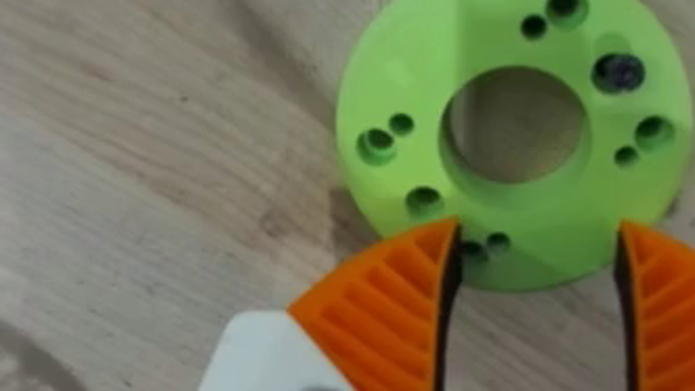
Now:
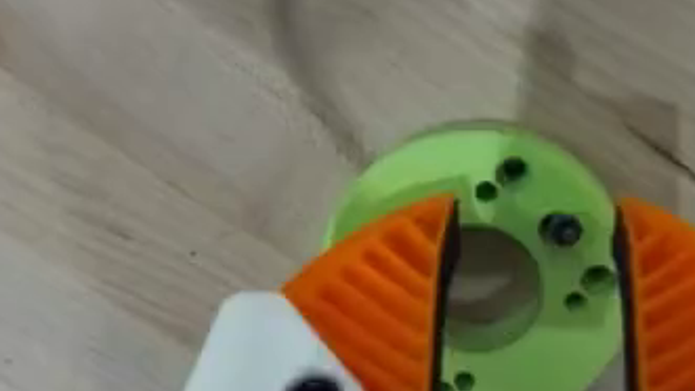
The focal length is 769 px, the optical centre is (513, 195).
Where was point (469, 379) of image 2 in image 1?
[503, 240]
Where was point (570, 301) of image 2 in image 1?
[620, 156]
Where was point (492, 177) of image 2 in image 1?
[541, 11]
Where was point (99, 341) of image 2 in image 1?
[78, 199]
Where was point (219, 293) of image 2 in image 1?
[215, 145]
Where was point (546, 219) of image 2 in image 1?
[601, 63]
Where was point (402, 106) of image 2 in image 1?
out of view
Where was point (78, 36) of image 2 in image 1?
out of view
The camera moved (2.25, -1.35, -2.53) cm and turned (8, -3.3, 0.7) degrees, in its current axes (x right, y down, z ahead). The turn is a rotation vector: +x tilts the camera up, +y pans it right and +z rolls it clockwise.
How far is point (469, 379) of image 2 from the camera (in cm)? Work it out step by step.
In image 1: (503, 240)
Lens distortion: small
Corrected for the turn = (503, 240) rotated by (-8, 3.3, -0.7) degrees = (549, 349)
Parallax in x = 549 - 469 = 80 px
Pixels from centre = 549 - 513 = 36 px
Depth = (focal length × move right - pixels from centre × move ahead) / parallax = (769 × 2.25 - 36 × (-2.53)) / 80 = (1730.25 - (-91.08)) / 80 = 1821.33 / 80 = 22.8 cm
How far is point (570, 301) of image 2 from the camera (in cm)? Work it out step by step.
In image 1: (620, 156)
Lens distortion: small
Corrected for the turn = (620, 156) rotated by (-8, 3.3, -0.7) degrees = (666, 262)
Parallax in x = 666 - 570 = 96 px
Pixels from centre = 666 - 513 = 153 px
Depth = (focal length × move right - pixels from centre × move ahead) / parallax = (769 × 2.25 - 153 × (-2.53)) / 96 = (1730.25 - (-387.09)) / 96 = 2117.34 / 96 = 22.1 cm
